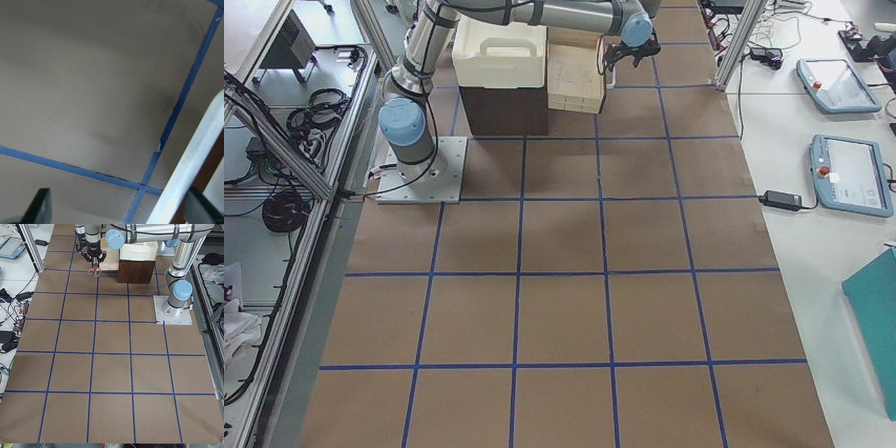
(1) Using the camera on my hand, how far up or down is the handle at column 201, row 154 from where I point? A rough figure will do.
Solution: Up by 31 mm
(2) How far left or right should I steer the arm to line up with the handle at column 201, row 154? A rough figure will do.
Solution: Right by 59 mm
